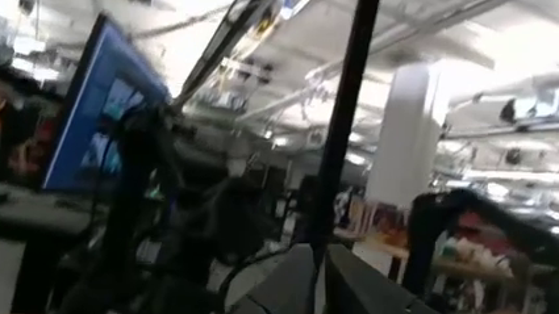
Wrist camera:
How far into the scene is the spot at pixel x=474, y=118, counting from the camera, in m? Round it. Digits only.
5.10

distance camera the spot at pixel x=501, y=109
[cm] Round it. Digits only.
492

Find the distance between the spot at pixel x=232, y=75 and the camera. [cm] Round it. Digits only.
512

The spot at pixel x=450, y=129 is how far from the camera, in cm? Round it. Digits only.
525

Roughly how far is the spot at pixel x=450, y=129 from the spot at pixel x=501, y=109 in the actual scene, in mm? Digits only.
601

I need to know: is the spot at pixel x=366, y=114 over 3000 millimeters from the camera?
Yes

